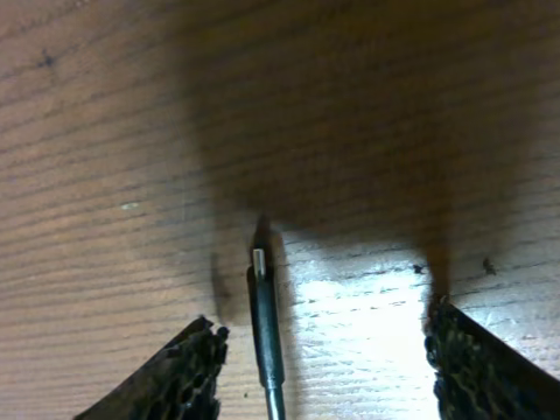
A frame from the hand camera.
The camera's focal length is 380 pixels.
Operator: How far does the camera sit from the surface at (229, 68)? In mm, please. Roughly is fine.
Robot: About 76 mm.
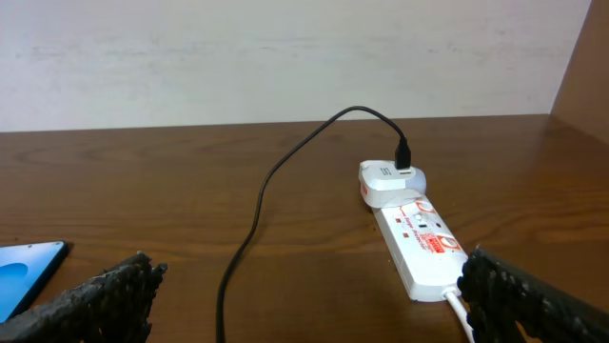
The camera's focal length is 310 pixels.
Operator: How far does the camera sit from the surface at (461, 237)? In mm, please. Roughly is fine.
Robot: About 341 mm.
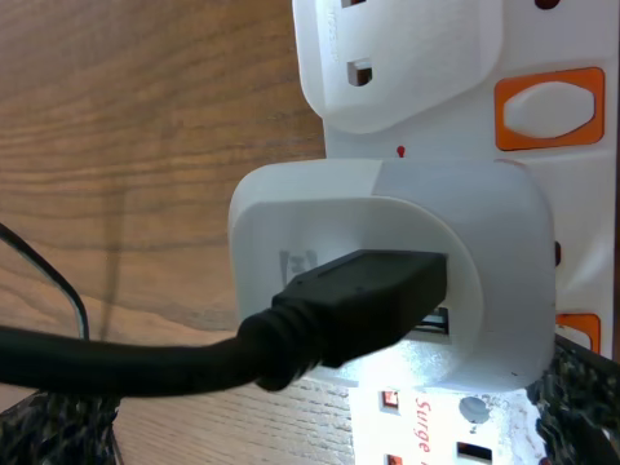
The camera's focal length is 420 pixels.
Operator: How far does the camera sit from the surface at (447, 238)? In mm, please. Roughly is fine.
Robot: About 71 mm.
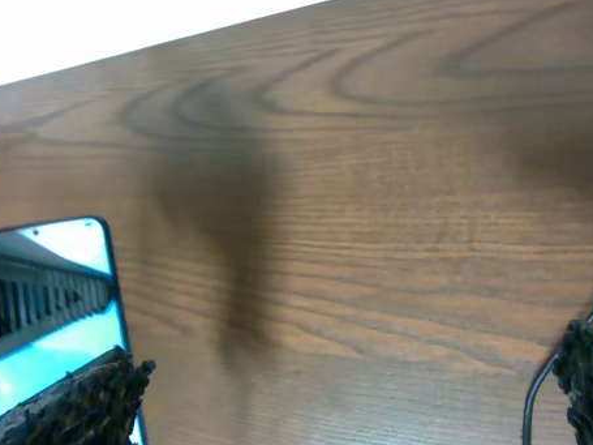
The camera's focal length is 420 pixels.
Operator: How far does the camera sit from the surface at (183, 373)? In mm, please. Roughly is fine.
Robot: About 393 mm.
